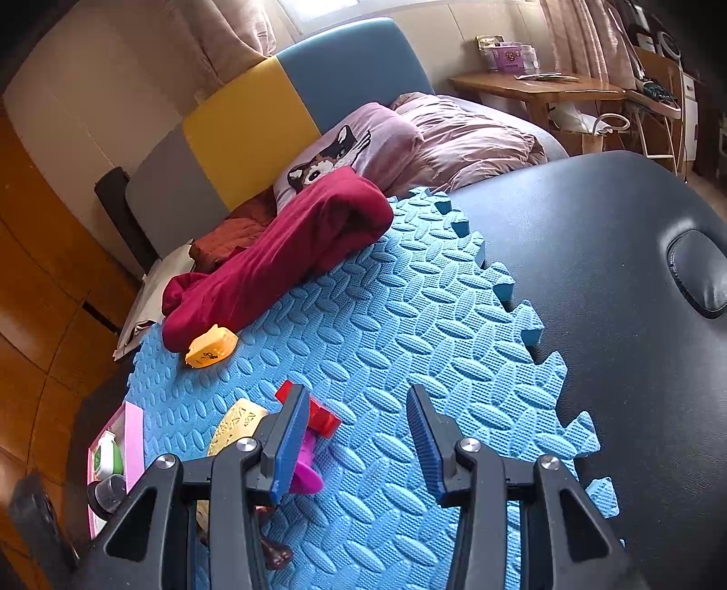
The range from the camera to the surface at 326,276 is 28.5 centimeters.
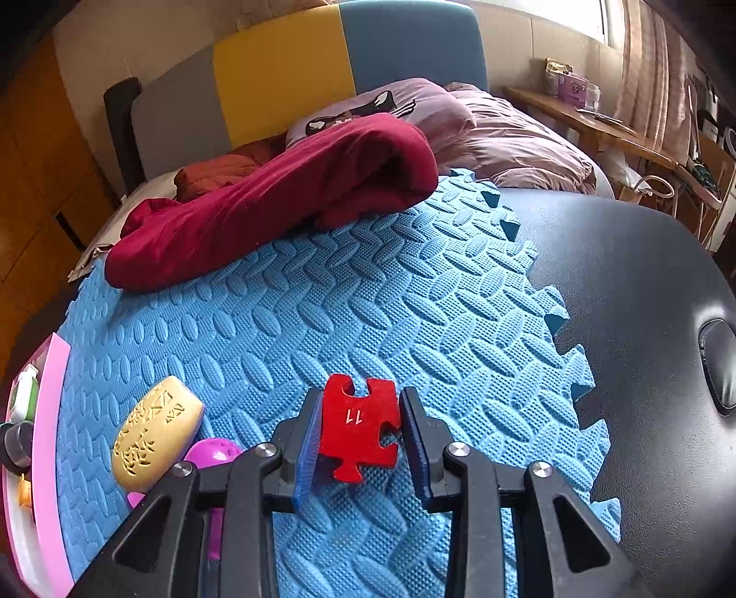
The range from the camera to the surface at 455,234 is 19.0 centimeters.
